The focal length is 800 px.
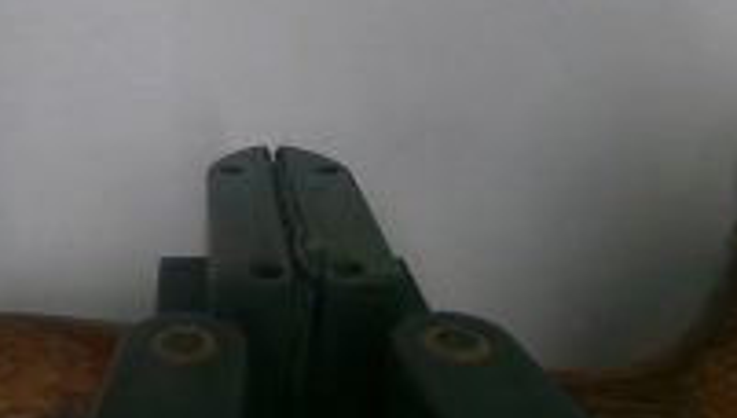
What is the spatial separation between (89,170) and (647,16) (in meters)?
0.090

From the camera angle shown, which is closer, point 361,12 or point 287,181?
point 287,181

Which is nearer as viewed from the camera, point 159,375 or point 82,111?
point 159,375

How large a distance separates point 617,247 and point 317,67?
5.3 cm

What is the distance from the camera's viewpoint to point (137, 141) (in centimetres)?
11.9

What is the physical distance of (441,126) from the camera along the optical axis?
128 mm

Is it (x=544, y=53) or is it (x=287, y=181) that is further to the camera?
(x=544, y=53)

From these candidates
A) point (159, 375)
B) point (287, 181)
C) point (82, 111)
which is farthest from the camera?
point (82, 111)

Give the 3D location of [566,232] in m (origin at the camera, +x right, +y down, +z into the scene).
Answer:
(0.029, 0.003, 0.131)

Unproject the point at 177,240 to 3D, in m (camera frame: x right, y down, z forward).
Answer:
(-0.029, 0.005, 0.120)

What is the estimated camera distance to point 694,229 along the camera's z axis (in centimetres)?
13.4

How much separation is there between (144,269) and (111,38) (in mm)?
36

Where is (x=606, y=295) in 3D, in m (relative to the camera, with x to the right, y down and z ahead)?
(0.035, 0.013, 0.132)

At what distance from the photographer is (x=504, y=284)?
0.129m

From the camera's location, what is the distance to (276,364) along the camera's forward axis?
7.7 centimetres

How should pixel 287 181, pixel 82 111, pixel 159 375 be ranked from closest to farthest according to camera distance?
pixel 159 375, pixel 287 181, pixel 82 111

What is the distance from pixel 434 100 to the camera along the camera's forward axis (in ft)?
0.418

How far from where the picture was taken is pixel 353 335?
0.078 m

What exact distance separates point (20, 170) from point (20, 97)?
0.012 metres

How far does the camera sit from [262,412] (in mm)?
77

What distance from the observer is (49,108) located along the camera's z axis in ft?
0.383

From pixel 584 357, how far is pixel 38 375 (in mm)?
83
